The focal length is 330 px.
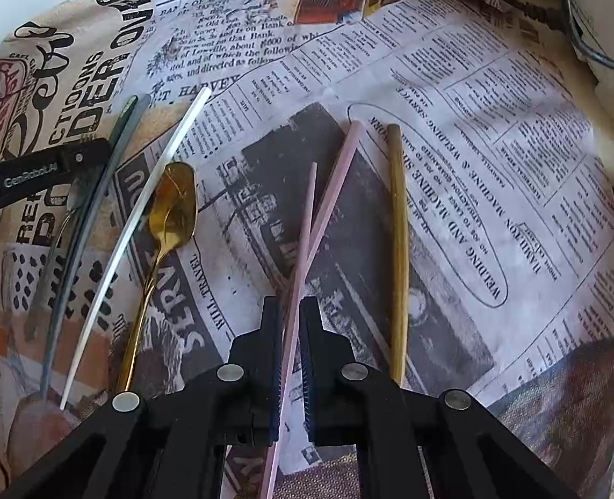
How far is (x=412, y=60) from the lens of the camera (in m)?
0.181

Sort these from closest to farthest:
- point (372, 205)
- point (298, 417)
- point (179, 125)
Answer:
point (298, 417) < point (372, 205) < point (179, 125)

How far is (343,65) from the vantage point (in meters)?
0.186

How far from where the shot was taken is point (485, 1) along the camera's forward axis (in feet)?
0.555

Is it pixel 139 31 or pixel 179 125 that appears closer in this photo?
pixel 179 125

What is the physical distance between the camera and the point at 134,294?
0.166 metres

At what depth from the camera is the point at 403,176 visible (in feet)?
0.504

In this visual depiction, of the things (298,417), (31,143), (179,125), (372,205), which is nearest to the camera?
(298,417)

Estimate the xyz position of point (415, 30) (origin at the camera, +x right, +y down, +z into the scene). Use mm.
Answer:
(80, -152, 188)

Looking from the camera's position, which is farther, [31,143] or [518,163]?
[31,143]

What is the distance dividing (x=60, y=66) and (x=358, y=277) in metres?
0.390

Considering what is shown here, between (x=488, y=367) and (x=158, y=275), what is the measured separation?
172mm

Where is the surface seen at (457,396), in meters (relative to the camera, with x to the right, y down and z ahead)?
(0.036, 0.035, 0.067)

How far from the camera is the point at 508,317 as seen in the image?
0.134m

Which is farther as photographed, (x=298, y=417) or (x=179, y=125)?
(x=179, y=125)

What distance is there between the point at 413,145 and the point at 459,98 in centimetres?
4.9

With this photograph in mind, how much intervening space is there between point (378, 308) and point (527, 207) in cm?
9.6

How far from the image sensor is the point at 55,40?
0.833ft

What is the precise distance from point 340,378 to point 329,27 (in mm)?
227

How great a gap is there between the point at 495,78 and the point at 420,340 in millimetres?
167

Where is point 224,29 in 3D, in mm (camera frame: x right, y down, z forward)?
(-64, -176, 218)

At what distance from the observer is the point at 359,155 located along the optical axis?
165 millimetres

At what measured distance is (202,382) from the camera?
0.072 meters
